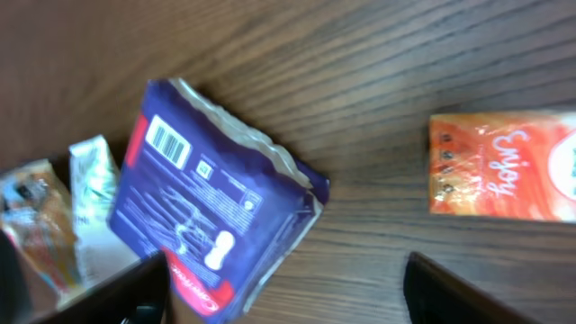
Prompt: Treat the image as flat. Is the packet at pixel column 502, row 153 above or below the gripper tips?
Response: above

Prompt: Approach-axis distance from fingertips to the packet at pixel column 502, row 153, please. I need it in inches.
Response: 2.0

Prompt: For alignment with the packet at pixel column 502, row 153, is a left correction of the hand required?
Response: no

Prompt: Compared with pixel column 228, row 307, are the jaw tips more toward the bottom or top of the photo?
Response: top

